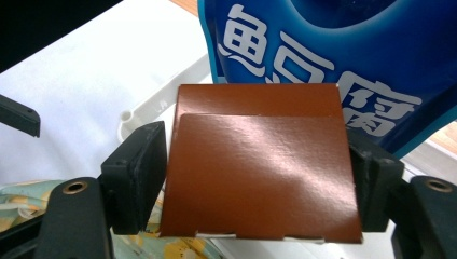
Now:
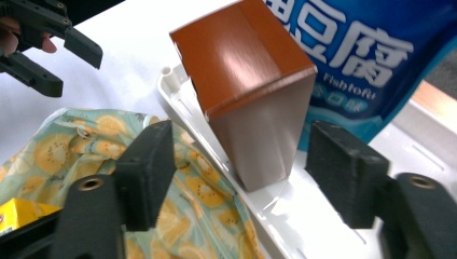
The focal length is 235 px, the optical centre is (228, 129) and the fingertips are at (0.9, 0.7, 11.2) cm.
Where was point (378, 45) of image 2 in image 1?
[378, 98]
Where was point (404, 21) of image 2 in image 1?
[409, 77]
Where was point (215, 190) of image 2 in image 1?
[202, 256]
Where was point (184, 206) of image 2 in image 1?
out of view
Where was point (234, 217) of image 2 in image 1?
out of view
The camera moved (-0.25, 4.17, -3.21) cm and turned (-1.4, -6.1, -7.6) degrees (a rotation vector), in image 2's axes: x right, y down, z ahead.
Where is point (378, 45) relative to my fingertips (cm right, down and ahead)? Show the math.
Match in image 1: (378, 98)
Lens distortion: small
Corrected for the turn = (378, 98) rotated by (1.4, 6.1, 7.6) degrees = (420, 113)
Shift in y = 113 - 45 = 68 px
Pixels from centre = 113 - 129 = -16 px
Depth = (focal length * move down - pixels from centre * move ahead) / shift = (235 * 4.17 - (-16) * (-3.21)) / 68 = (979.95 - 51.36) / 68 = 928.59 / 68 = 13.7 cm
Right of the camera ~ 8.9 cm
Down from the camera ~ -4.9 cm
From the fingertips = (right, down, depth) - fingertips = (8.9, -4.9, 13.7) - (0.9, 0.7, 11.2) = (8.0, -5.6, 2.5) cm
Is that point where the fingertips would close? no
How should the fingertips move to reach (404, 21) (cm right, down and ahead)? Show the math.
Match in image 1: (409, 77)
Lens distortion: small
Corrected for the turn = (409, 77) rotated by (1.4, 6.1, 7.6) degrees = (460, 94)
Shift in y = 94 - 21 = 73 px
Pixels from centre = 94 - 129 = -35 px
Depth = (focal length * move down - pixels from centre * move ahead) / shift = (235 * 4.17 - (-35) * (-3.21)) / 73 = (979.95 - 112.35) / 73 = 867.6 / 73 = 11.9 cm
Right of the camera = (x - centre x) * depth / focal length = (404 - 228) * 11.9 / 235 = 8.9 cm
Down from the camera = (y - centre y) * depth / focal length = (21 - 129) * 11.9 / 235 = -5.5 cm
From the fingertips = (right, down, depth) - fingertips = (8.9, -5.5, 11.9) - (0.9, 0.7, 11.2) = (8.0, -6.2, 0.7) cm
Is that point where the fingertips would close? no
